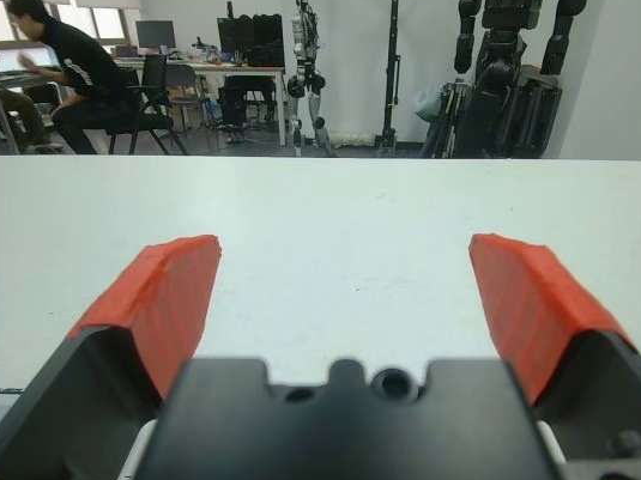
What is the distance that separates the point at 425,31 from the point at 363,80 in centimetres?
61.3

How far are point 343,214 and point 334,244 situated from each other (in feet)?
0.248

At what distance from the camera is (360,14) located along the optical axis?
3063mm

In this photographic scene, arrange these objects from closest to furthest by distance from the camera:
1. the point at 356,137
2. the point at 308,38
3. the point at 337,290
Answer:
the point at 337,290
the point at 308,38
the point at 356,137

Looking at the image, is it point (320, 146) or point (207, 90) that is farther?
point (207, 90)

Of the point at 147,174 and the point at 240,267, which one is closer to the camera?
the point at 240,267

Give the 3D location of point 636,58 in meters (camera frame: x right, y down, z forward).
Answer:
(1.447, -0.837, 1.607)

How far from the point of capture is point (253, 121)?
12.777 ft

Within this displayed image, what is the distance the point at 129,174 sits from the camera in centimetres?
57.2

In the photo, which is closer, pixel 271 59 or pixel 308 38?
pixel 308 38

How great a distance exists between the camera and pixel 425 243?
349 millimetres

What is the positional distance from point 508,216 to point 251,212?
0.975 feet

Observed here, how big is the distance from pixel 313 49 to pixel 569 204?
2.960 meters

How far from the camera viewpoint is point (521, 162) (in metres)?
0.598

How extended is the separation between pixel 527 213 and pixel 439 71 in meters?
3.160

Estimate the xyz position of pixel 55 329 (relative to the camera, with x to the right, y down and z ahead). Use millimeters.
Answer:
(-183, 62, 252)

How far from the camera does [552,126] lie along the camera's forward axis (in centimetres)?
224.5

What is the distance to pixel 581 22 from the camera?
1.938 metres

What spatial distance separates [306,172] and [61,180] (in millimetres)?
355

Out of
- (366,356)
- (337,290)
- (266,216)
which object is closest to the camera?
(366,356)

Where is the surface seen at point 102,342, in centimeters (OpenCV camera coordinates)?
(-4.2, 2.0, 7.0)

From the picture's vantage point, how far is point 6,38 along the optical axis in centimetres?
352.0

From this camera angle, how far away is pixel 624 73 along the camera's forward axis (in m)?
1.672
